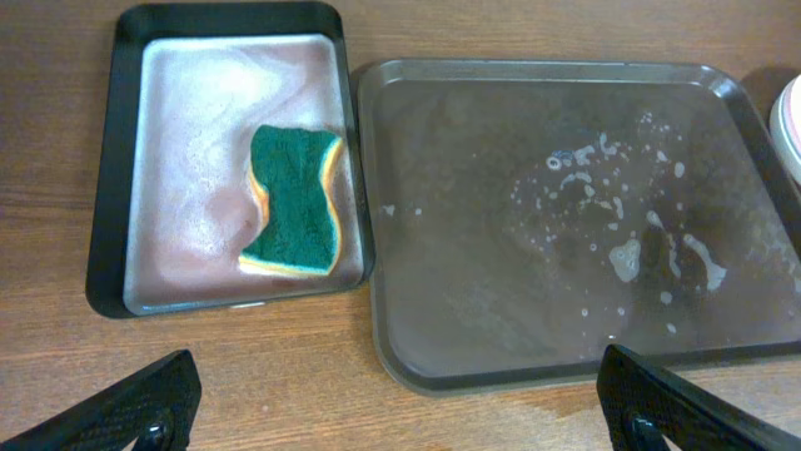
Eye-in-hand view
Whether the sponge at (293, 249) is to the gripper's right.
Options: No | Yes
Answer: No
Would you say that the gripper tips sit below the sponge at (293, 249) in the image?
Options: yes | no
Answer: yes
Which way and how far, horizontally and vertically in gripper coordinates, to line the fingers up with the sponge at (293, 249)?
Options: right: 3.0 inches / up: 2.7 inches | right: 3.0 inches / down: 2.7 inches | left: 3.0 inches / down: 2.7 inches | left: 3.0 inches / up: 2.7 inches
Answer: left: 3.0 inches / down: 2.7 inches
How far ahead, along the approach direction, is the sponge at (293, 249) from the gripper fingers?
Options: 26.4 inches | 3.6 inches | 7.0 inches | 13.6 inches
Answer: 7.0 inches
